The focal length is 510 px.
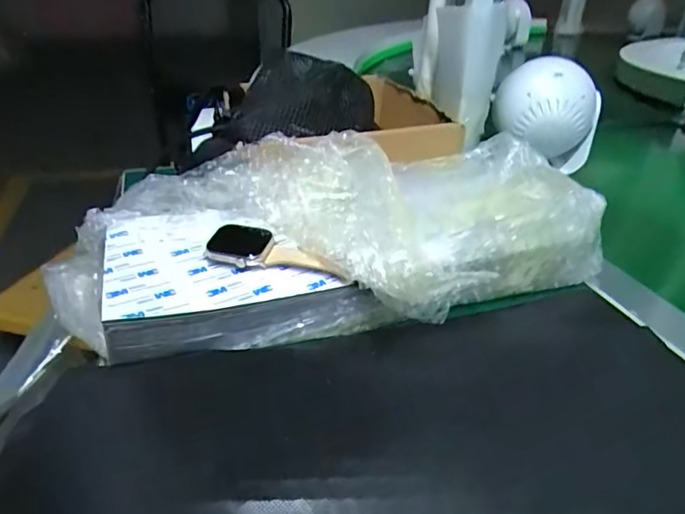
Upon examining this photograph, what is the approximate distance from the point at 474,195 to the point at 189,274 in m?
0.241

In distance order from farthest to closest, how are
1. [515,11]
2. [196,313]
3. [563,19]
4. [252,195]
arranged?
[563,19], [515,11], [252,195], [196,313]

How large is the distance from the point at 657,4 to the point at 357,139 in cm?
172.9

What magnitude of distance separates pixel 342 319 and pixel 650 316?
0.224 metres

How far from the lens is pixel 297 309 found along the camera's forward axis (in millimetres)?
321

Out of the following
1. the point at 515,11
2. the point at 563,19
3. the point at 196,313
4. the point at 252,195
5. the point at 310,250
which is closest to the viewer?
the point at 196,313

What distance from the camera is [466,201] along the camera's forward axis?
1.401 feet

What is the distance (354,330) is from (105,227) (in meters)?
0.193

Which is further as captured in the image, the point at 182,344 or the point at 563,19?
the point at 563,19

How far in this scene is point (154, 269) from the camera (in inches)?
13.11

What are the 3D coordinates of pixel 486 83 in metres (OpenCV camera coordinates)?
(0.154, -0.185, 0.548)

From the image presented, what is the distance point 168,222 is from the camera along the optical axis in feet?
1.251

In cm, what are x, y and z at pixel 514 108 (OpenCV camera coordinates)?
(19.0, -16.3, 56.6)

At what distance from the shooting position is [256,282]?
0.328m

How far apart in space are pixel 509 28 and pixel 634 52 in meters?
0.332

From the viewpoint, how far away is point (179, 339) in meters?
0.305

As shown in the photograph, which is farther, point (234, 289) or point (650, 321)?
point (650, 321)

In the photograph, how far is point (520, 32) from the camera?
4.685 ft

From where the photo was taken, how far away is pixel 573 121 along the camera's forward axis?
1.818 ft

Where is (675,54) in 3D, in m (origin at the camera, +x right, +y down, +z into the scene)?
(0.780, -0.475, 1.203)

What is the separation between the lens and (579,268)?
383 mm

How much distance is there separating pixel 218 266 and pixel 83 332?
0.096 metres
